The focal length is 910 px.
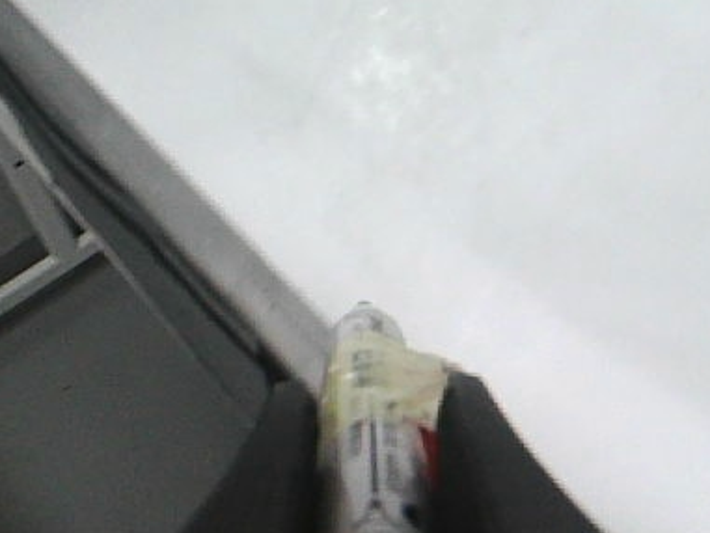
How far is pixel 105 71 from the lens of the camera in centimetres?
35.6

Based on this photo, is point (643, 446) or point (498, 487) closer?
point (498, 487)

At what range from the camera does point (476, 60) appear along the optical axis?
0.260 meters

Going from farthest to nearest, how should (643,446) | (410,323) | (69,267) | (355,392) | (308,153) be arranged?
(69,267) → (308,153) → (410,323) → (643,446) → (355,392)

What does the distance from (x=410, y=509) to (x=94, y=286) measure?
137.7 cm

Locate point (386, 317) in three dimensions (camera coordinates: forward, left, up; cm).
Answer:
(21.8, -0.8, -1.2)

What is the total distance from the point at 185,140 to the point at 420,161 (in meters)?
0.101

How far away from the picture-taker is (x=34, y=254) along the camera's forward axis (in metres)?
1.325

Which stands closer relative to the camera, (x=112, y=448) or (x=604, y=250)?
(x=604, y=250)

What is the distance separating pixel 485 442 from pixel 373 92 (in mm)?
199

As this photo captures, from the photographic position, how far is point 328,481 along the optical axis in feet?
0.339

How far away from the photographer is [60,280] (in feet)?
4.664

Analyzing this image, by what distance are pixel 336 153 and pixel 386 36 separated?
0.040 m

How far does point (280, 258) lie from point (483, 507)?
22.2 centimetres

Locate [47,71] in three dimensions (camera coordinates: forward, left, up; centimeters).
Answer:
(37.0, 12.4, 7.9)

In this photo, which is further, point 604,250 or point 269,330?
point 269,330

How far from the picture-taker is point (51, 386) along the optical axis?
4.350 ft

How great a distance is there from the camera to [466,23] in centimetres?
26.1

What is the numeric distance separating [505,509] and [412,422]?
32mm

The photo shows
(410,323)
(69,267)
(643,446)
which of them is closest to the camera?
(643,446)

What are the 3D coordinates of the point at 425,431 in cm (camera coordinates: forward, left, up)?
(11.5, -0.9, -2.0)

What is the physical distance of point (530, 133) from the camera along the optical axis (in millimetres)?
250

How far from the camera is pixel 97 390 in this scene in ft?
4.320
